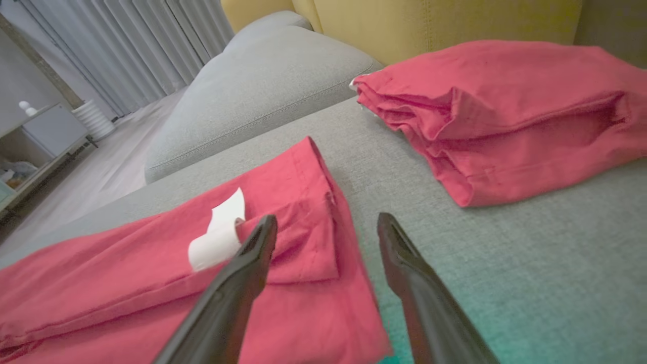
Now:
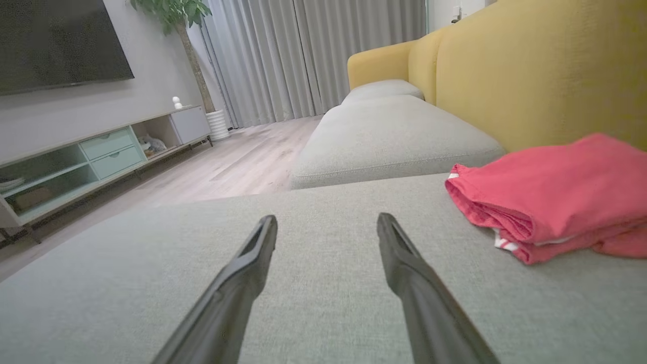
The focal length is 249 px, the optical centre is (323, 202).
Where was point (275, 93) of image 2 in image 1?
[152, 62]
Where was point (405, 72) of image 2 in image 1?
[289, 1]
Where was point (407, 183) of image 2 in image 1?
[245, 148]
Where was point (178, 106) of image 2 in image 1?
[30, 112]
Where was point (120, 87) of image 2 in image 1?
out of view
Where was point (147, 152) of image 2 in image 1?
[13, 182]
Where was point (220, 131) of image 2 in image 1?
[101, 126]
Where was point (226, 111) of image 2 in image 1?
[101, 100]
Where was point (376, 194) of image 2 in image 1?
[198, 179]
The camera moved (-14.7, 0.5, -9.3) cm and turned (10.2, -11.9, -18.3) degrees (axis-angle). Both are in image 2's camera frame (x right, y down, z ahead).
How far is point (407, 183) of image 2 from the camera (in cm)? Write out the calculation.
Same point in image 1: (245, 148)
Lens distortion: small
With the camera's turn undone = (245, 148) rotated by (-10.2, 11.9, 18.3) degrees = (312, 181)
Parallax in x = 312 - 407 = -95 px
Pixels from centre = 312 - 323 = -11 px
Depth = (focal length * move right - pixels from centre * move ahead) / parallax = (249 * (-14.7) - (-11) * (-9.3)) / (-95) = (-3660.3 - 102.3) / (-95) = -3762.6 / (-95) = 39.6 cm
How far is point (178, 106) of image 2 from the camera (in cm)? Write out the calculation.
Same point in image 1: (30, 112)
Lens distortion: too large to triangulate
Depth by eye ≈ 275.9 cm
